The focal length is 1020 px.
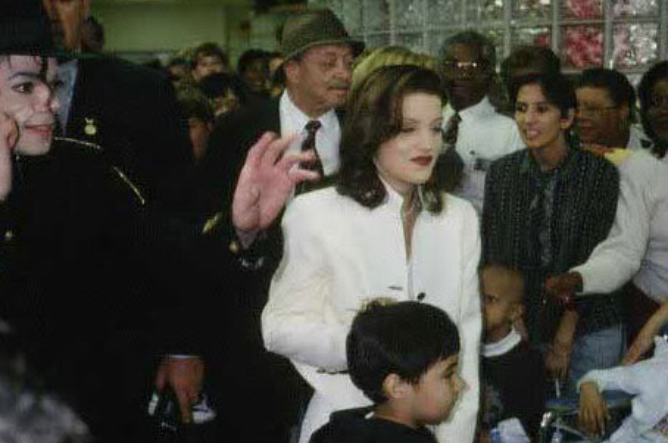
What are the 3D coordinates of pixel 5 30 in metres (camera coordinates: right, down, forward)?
(-0.41, -0.24, 1.26)

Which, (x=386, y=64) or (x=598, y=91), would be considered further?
(x=598, y=91)

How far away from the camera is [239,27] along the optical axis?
9.13m

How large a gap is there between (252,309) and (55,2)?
1.87 ft

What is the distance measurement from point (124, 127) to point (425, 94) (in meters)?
0.44

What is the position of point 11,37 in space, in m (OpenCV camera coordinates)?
(-0.40, -0.23, 1.26)

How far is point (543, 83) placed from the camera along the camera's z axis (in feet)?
6.13

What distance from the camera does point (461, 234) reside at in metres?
1.48

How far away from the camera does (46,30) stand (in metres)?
1.31

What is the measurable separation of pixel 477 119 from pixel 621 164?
33cm

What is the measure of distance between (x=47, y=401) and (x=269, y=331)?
336mm

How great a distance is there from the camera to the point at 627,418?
174cm

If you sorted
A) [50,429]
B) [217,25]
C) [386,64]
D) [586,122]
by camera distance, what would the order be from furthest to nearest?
1. [217,25]
2. [586,122]
3. [386,64]
4. [50,429]

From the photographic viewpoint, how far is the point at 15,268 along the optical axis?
1.22 metres

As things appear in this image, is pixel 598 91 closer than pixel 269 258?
No

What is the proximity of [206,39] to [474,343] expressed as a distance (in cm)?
777

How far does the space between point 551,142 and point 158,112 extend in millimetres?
741

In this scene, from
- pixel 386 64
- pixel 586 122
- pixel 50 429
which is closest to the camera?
pixel 50 429

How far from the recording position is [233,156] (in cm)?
179

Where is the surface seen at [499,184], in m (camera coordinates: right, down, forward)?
(0.31, -0.07, 1.89)

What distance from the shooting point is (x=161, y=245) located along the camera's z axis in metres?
1.35

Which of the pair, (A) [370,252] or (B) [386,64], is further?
(B) [386,64]

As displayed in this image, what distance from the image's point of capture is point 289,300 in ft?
4.78
